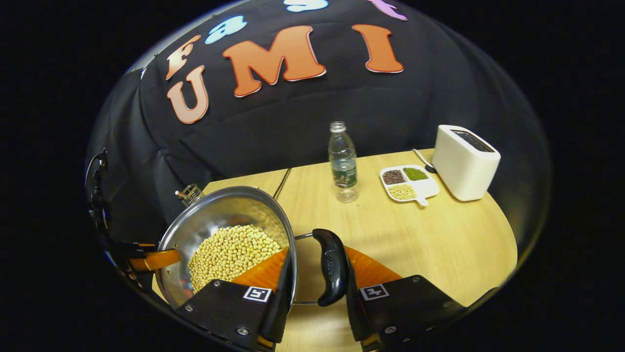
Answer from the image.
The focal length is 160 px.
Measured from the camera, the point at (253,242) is 0.196 metres away.
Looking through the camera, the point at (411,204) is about 0.342 metres away.
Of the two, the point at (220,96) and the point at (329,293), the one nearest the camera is the point at (329,293).
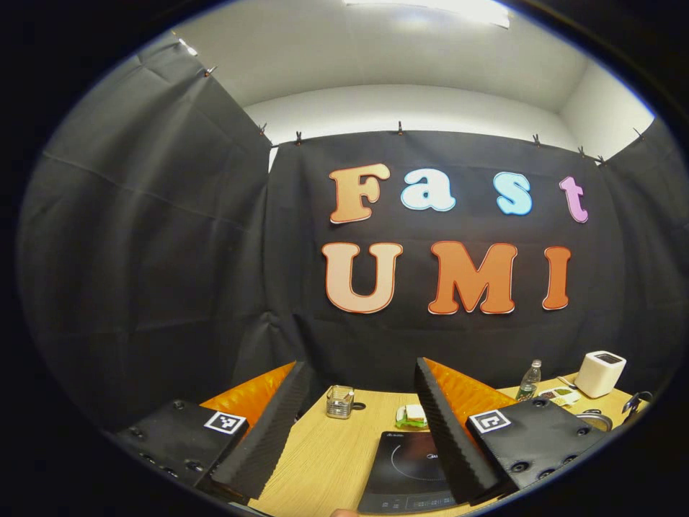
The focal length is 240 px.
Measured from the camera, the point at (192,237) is 0.592 metres away.
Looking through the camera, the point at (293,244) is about 0.980 metres away.
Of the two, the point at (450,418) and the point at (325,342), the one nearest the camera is the point at (450,418).
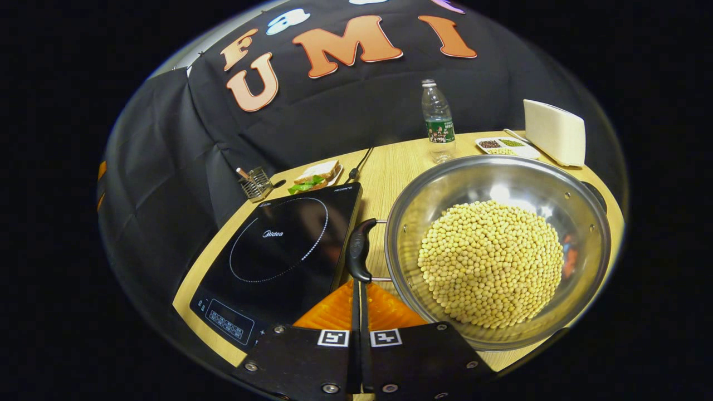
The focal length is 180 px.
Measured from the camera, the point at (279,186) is 0.569 metres away.
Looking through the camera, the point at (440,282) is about 0.156 metres away.
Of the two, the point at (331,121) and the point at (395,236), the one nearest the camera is the point at (395,236).
